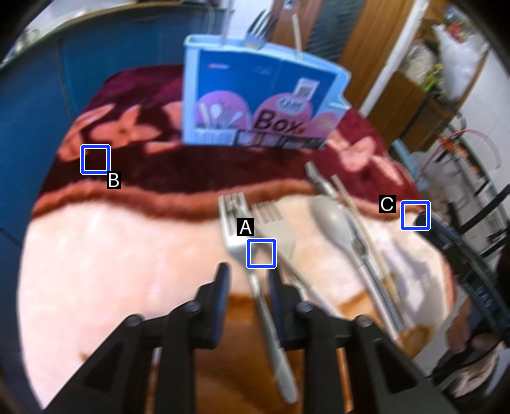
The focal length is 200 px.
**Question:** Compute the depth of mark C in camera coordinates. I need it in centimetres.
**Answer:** 22.5 centimetres

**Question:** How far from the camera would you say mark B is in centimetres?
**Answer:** 15.8 centimetres

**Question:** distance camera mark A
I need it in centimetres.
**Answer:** 14.8 centimetres

